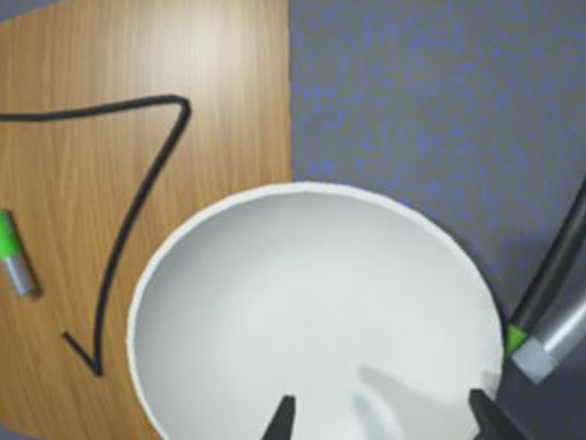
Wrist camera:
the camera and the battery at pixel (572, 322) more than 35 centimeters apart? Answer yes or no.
No.
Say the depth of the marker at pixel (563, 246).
The marker at pixel (563, 246) sits about 16 centimeters away.
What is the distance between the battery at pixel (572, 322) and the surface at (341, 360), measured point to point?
About 12 centimeters.
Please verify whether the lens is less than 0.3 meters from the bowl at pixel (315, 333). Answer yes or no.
Yes.
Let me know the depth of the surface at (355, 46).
The depth is 17 centimeters.
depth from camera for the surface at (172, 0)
About 18 centimeters from the camera.
